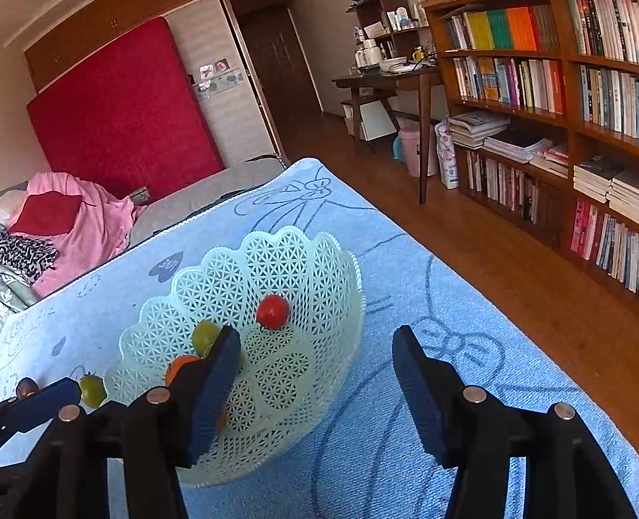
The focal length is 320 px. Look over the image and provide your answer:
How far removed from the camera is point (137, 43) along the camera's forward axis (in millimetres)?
2164

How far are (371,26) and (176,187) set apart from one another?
231.5 centimetres

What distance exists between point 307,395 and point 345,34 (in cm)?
374.1

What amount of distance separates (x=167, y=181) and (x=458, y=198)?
2571 mm

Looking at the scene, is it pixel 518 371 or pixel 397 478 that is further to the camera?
pixel 518 371

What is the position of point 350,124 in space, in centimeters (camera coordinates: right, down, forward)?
(30.5, -131.4, 293.6)

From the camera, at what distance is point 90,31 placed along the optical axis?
2.10 m

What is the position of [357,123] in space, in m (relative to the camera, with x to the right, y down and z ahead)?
(0.340, -1.192, 2.648)

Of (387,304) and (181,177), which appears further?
(181,177)

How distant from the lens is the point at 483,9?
1016mm

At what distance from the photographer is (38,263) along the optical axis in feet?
3.29

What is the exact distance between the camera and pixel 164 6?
7.341 feet

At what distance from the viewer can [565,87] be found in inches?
30.41

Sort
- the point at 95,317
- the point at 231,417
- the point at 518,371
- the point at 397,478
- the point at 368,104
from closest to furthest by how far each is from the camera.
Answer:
the point at 397,478 < the point at 518,371 < the point at 231,417 < the point at 95,317 < the point at 368,104

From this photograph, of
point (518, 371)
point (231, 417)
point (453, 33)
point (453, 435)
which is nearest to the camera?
point (453, 435)

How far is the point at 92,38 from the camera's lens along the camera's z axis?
215.7 cm

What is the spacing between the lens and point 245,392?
0.22 metres

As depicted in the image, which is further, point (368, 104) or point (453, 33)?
point (368, 104)

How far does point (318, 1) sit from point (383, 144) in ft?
7.23

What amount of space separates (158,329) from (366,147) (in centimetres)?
300.3

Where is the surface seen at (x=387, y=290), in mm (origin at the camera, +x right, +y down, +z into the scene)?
(58, 26, 271)

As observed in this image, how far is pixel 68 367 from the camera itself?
0.31 meters

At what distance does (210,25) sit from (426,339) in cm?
357.6
